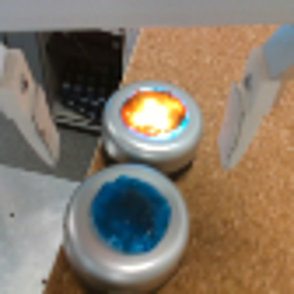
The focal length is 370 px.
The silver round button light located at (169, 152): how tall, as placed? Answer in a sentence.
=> Its top is 40 mm up.
